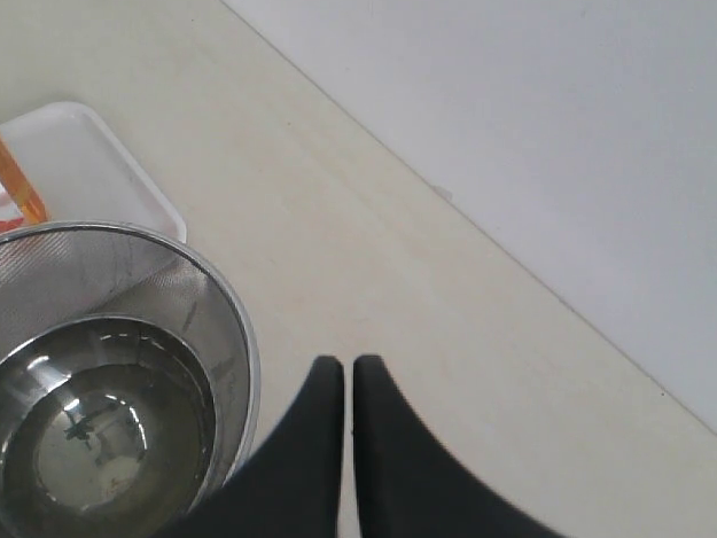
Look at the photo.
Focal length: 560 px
Which sits in front relative to the camera, the tray at <87, 164> or the bottle at <13, 187>?
Answer: bottle
What's the depth to the point at <544, 209> (inches)?
Answer: 16.2
So how far away from us is the point at <46, 234> in this picture (inches)?
Answer: 13.6
How much distance separates the camera from the point at <516, 102> (inches)?
Answer: 14.8
Tell me the distance between the tray at <87, 164> and the bottle at <13, 187>. Report lengths in inches.
Answer: 3.7
What's the distance to the point at <152, 328> from the camera position (inches)?
Answer: 13.8
please estimate depth for the point at <59, 473>
Report lengths in inches.
Answer: 12.5
Quick one: depth of the point at <683, 514> (inches)?
Answer: 14.9
